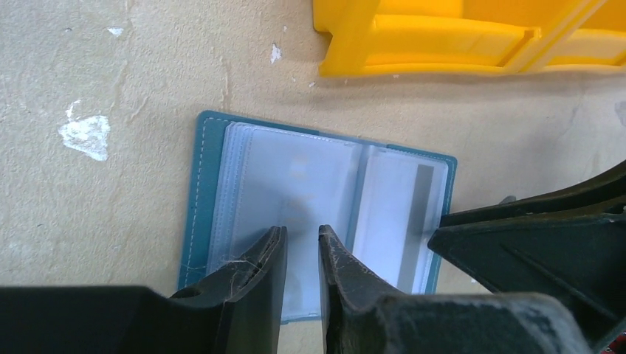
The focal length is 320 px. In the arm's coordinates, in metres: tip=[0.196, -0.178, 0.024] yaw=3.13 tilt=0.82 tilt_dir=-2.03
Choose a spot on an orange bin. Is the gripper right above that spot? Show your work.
Orange bin: at (496, 37)
Going straight down, the gripper lands at: (289, 226)
Offset right in the picture ≈ 0.086 m
Offset up in the picture ≈ 0.093 m
Picture right, in the arm's axes = (cos(yaw), sin(yaw)) = (cos(3.13), sin(3.13)) = (-1.000, 0.012)
Picture up, in the arm's axes = (-sin(yaw), cos(yaw)) = (-0.012, -1.000)
Move = offset right × picture right + offset up × picture up = 0.086 × (-1.000, 0.012) + 0.093 × (-0.012, -1.000) = (-0.087, -0.092) m
New position = tip + move = (0.196, -0.178) + (-0.087, -0.092) = (0.109, -0.270) m
Length of the move = √((-0.087)² + (-0.092)²) = 0.127 m
Lined up (within 0.02 m)? 0.127 ≥ 0.02, so no
